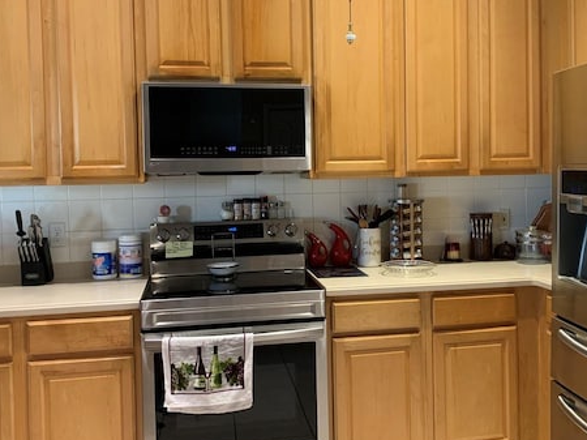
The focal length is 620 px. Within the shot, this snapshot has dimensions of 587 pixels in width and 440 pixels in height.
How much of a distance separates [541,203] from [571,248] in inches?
50.9

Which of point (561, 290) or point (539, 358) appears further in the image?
point (539, 358)

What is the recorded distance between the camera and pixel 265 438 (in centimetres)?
259

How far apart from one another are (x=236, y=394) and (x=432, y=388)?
87 cm

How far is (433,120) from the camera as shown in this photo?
2906 millimetres

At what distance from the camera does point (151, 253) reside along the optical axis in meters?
2.87

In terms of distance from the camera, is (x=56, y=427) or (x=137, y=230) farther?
(x=137, y=230)

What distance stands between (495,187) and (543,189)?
286 millimetres

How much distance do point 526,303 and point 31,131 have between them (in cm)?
226

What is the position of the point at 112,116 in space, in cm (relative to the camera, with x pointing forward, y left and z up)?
(270, 77, 44)

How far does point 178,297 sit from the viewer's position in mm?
2503

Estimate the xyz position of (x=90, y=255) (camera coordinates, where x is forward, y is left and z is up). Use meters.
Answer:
(3.04, 0.96, -0.16)

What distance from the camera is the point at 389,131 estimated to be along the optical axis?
2880 mm

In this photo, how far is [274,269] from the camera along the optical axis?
2.90 meters

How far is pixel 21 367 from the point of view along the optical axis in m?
2.48

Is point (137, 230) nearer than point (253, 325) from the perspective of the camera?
No

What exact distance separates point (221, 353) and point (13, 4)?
65.6 inches

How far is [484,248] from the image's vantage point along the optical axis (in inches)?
127

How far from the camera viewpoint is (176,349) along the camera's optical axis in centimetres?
244

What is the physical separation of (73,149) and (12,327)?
76cm

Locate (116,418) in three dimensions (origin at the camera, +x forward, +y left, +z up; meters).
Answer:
(2.53, 0.69, -0.77)
